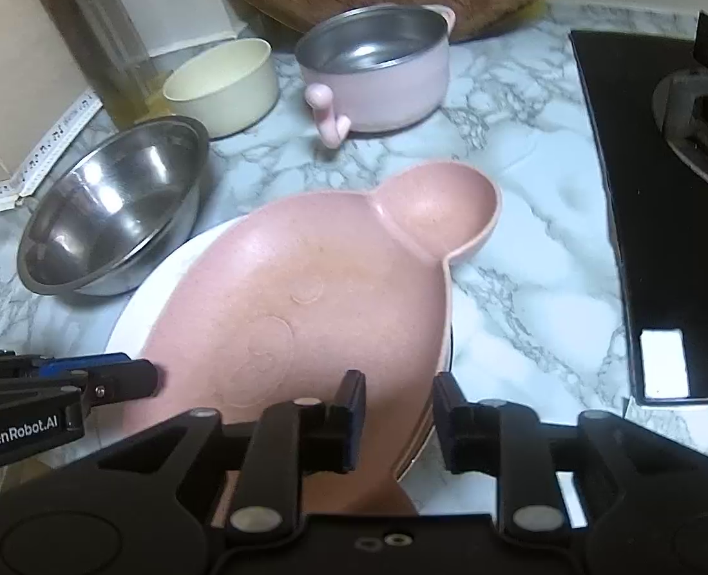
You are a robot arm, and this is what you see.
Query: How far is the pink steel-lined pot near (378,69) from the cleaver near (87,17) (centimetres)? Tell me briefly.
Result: Around 35.0 centimeters.
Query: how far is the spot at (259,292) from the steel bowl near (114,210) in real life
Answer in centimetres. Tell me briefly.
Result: Straight line: 25.6 centimeters.
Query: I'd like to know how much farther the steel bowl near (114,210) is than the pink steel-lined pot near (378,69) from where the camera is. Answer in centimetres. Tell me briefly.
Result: Approximately 9.7 centimeters.
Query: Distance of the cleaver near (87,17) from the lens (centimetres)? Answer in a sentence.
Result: Its depth is about 39.9 centimeters.
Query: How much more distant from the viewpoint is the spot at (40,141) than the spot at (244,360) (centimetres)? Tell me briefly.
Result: By about 18.3 centimeters.
